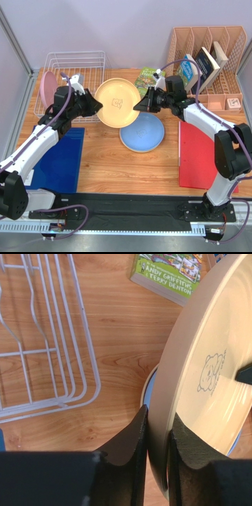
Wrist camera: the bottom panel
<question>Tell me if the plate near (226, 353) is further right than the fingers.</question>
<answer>Yes</answer>
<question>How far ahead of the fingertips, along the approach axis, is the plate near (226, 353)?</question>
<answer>Around 2.7 in</answer>
